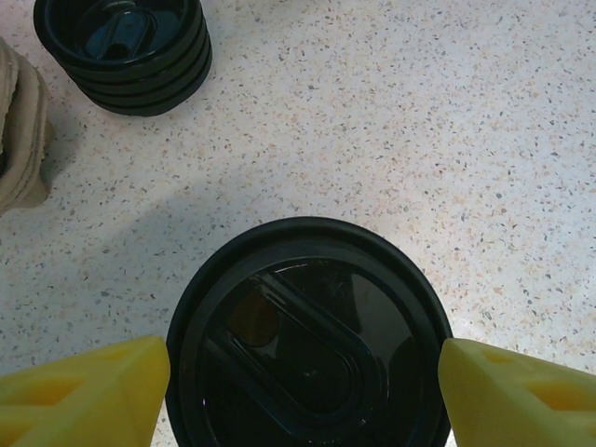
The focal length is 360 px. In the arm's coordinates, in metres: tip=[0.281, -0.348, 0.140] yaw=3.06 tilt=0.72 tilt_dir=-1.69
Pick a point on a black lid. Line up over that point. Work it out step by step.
Black lid: pixel (309, 331)
Where the gripper would land: (301, 352)
Offset right in the picture ~ 0.002 m
Offset up in the picture ~ 0.006 m
Picture right, in the arm's axes = (cos(yaw), sin(yaw)) = (cos(3.06), sin(3.06)) = (-0.997, 0.082)
Picture up, in the arm's axes = (-sin(yaw), cos(yaw)) = (-0.082, -0.997)
Move = offset right * picture right + offset up * picture up = 0.002 * (-0.997, 0.082) + 0.006 * (-0.082, -0.997) = (-0.002, -0.006) m
Target = tip + move = (0.281, -0.348) + (-0.002, -0.006) = (0.279, -0.354) m
Length of the move = sqrt((-0.002)**2 + (-0.006)**2) = 0.006 m
Lined up before the move (within 0.02 m)? 0.006 < 0.02, so yes
